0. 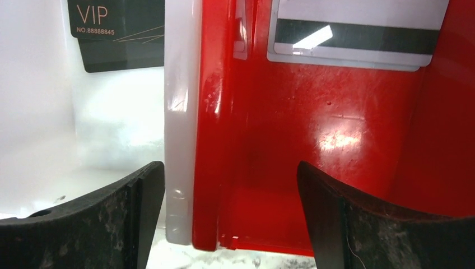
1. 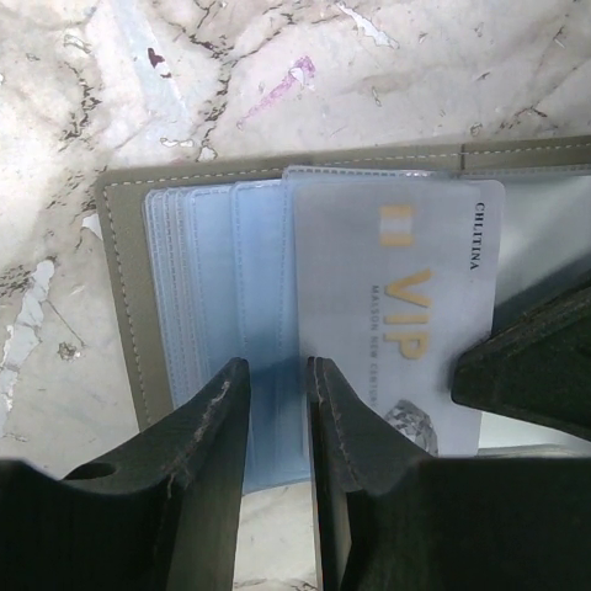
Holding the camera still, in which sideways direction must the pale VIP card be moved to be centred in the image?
left
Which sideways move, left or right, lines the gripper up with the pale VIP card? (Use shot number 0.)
right
